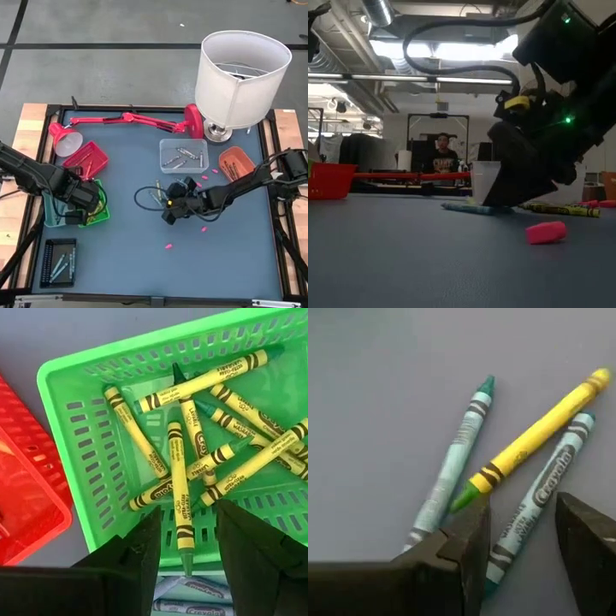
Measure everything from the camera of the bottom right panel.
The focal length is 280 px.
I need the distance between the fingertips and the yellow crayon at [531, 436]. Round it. About 3 cm
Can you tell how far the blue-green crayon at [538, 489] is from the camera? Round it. About 11 cm
